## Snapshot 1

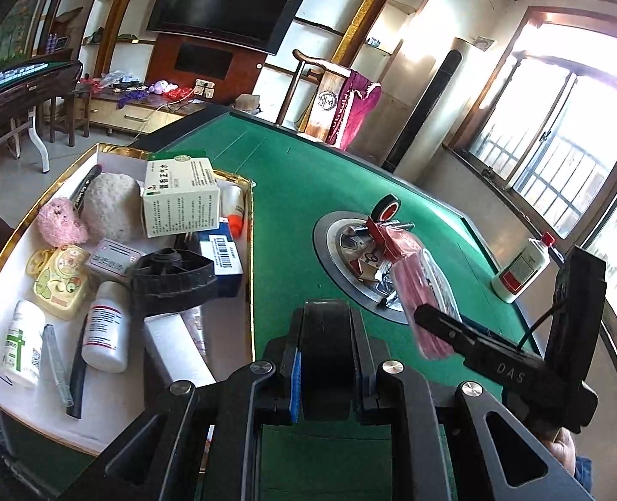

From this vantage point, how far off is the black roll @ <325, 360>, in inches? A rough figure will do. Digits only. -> 3
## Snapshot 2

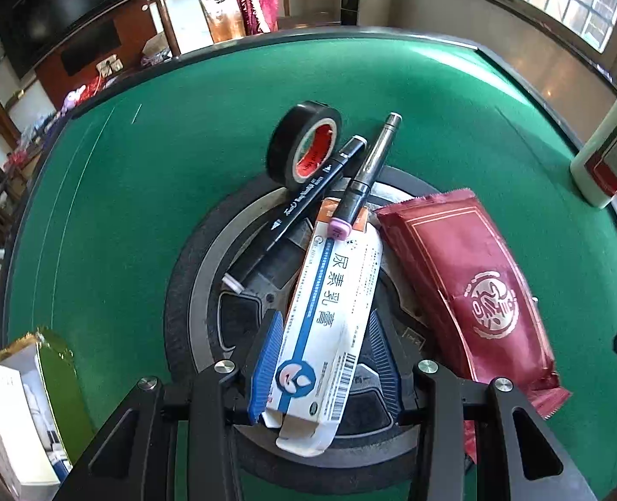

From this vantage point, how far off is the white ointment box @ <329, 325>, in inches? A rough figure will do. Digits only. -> 5
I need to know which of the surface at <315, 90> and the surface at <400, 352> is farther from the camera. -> surface at <315, 90>
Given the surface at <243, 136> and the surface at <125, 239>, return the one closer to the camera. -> surface at <125, 239>
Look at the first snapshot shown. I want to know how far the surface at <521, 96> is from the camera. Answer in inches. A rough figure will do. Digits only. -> 48
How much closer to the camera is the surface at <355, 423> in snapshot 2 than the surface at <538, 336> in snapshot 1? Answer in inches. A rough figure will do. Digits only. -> 12
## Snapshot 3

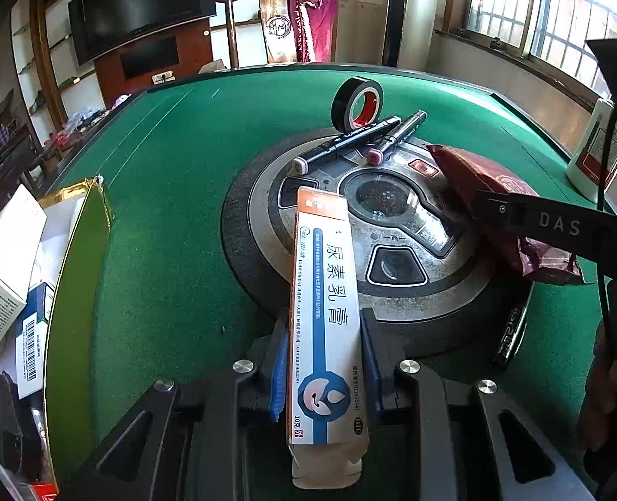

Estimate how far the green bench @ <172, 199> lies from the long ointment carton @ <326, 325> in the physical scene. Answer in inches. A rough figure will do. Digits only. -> 6
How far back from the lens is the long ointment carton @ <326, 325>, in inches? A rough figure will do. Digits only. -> 4
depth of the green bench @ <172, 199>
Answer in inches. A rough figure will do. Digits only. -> 7
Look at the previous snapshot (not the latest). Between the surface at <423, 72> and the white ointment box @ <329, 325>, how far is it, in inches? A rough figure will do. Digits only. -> 13
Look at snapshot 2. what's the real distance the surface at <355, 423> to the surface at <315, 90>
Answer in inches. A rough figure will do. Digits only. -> 11
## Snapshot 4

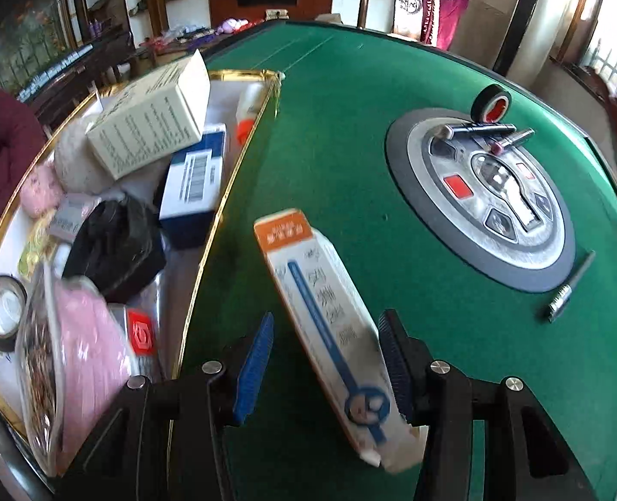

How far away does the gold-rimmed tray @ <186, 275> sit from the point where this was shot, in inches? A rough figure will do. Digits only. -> 5
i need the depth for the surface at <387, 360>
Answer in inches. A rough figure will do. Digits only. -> 4
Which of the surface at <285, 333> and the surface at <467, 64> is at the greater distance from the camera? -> surface at <467, 64>
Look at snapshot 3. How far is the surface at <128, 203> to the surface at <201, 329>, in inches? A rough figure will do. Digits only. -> 6
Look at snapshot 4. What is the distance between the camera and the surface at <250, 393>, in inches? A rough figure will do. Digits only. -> 3
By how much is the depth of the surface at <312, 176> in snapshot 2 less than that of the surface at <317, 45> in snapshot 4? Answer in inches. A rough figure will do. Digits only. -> 6
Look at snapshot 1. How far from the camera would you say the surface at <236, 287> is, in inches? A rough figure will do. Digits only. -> 9
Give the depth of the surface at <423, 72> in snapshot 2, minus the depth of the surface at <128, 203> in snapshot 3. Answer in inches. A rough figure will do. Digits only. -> 3
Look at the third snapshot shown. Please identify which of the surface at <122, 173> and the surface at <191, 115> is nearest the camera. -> surface at <122, 173>
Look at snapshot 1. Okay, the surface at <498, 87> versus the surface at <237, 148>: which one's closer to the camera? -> surface at <237, 148>
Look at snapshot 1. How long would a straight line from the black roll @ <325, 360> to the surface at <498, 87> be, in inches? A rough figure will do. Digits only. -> 93
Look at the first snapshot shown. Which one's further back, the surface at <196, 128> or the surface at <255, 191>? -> surface at <196, 128>
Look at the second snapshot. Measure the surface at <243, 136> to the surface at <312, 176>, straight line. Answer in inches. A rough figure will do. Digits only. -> 4
